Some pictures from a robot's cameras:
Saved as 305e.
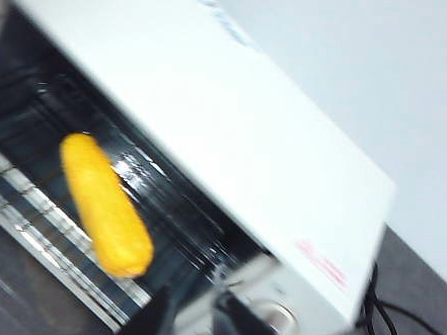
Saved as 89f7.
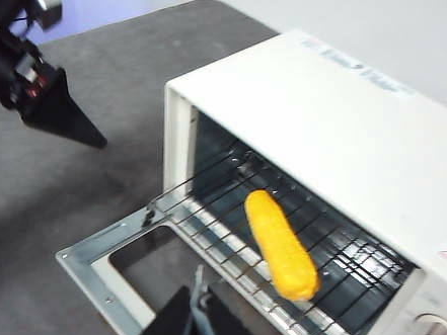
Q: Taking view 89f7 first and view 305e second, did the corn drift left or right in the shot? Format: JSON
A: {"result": "left"}
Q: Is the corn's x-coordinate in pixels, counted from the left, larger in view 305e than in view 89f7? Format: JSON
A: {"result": "no"}
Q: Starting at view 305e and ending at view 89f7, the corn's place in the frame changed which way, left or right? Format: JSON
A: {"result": "right"}
